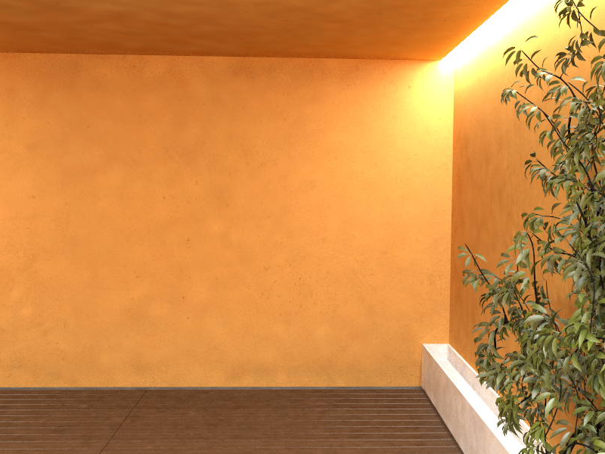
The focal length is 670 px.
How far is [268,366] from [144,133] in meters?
2.40

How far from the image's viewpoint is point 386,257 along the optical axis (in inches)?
242

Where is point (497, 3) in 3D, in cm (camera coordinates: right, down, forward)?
(122, -140, 414)

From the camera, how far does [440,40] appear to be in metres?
5.21

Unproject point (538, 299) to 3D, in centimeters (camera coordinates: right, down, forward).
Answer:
(111, 34, 312)

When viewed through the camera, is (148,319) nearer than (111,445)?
No

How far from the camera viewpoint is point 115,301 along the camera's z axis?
615 cm

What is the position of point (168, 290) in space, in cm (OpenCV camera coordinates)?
(-122, 57, 615)

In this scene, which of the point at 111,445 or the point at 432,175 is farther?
the point at 432,175

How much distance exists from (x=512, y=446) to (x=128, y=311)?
357 cm

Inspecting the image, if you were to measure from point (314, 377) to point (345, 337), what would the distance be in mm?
468

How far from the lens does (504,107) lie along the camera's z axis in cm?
455

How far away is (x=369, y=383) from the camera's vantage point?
6.21 meters

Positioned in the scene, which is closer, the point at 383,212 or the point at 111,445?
the point at 111,445

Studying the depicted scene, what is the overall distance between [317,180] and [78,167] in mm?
2145

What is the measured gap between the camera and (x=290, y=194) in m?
6.10

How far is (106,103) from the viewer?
6.04m

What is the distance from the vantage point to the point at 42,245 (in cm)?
611

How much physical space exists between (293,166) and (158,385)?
2.35 metres

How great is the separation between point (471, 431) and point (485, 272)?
1504mm

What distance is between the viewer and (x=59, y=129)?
605 cm
